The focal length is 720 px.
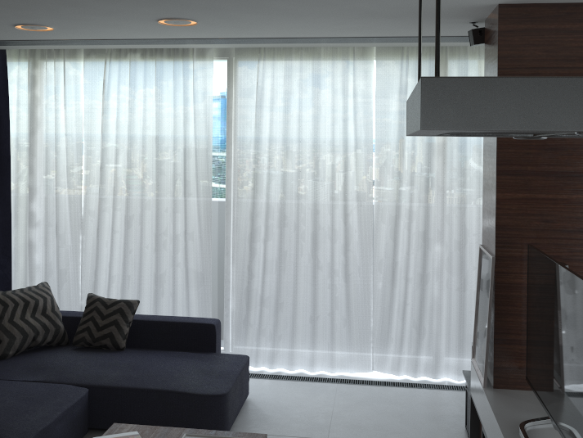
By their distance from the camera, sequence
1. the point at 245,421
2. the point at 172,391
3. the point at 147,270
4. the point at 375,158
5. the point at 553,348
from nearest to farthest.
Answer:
1. the point at 553,348
2. the point at 172,391
3. the point at 245,421
4. the point at 375,158
5. the point at 147,270

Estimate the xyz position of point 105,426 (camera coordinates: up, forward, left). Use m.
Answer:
(-1.26, 4.54, 1.14)

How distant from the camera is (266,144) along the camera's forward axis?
5736 mm

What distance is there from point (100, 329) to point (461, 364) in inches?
106

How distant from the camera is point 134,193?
5927 millimetres

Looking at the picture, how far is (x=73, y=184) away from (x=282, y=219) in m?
1.80

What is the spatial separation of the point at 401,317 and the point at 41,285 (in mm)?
2733

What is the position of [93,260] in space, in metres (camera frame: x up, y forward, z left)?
(-0.34, 6.05, 1.65)

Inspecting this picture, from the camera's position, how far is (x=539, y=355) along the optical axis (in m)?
3.56

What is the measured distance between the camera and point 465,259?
5584 mm

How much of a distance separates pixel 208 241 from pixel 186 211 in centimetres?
30

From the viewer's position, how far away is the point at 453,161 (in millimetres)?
5579

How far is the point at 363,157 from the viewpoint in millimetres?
5636

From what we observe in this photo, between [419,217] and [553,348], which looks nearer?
[553,348]

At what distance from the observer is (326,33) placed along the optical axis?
4.86 m

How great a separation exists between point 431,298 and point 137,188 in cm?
251

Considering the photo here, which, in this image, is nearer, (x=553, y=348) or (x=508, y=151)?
(x=553, y=348)

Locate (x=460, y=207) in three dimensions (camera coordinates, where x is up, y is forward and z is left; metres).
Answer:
(0.09, 5.53, -1.28)

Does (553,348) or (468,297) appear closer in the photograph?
(553,348)

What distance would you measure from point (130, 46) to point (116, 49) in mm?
340

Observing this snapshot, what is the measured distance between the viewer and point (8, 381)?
14.9 ft

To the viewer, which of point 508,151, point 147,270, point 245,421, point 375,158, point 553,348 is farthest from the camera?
point 147,270

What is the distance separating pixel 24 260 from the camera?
614cm
